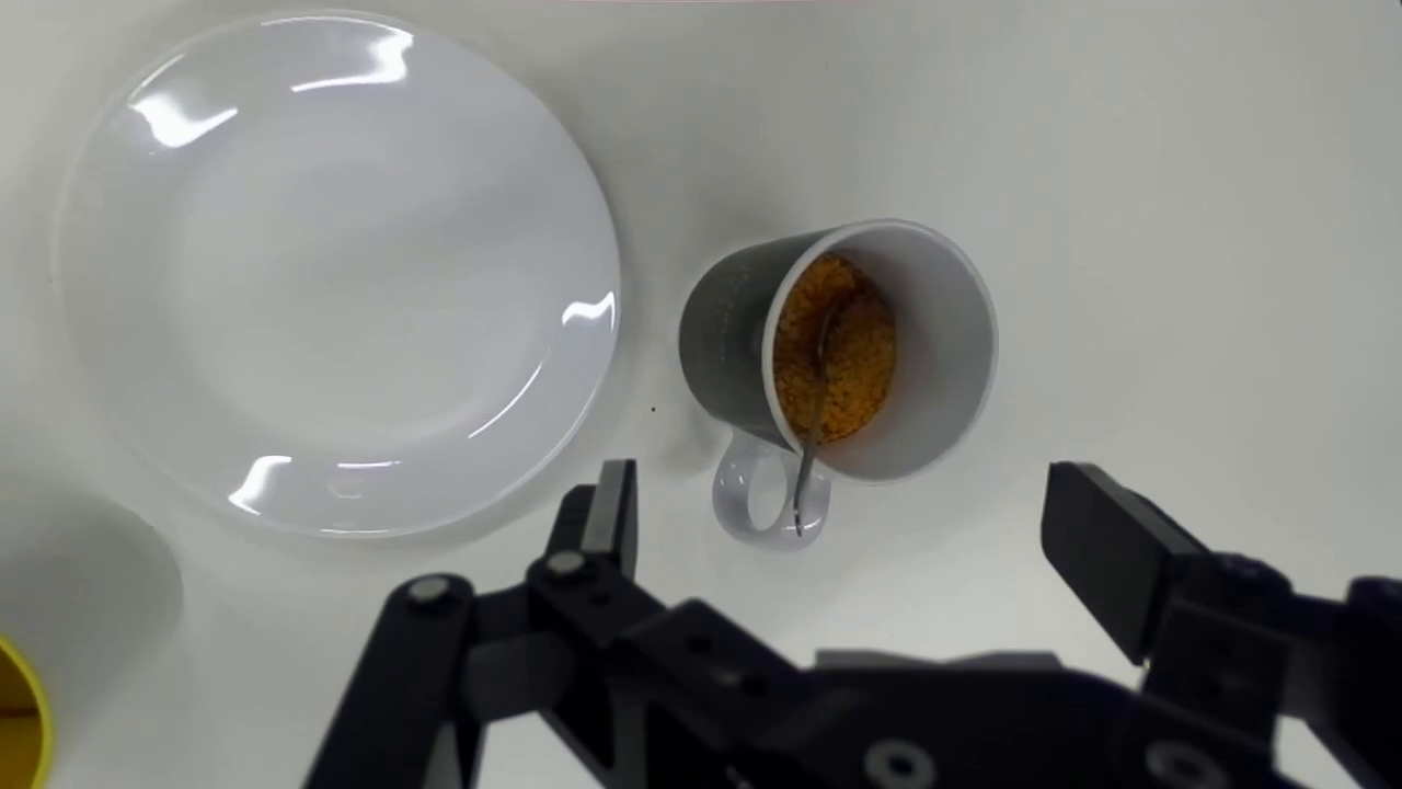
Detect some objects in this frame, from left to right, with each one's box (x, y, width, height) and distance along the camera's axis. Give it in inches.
white plate: [54, 12, 566, 524], 11.2 in
gray mug: [679, 219, 319, 332], 11.0 in

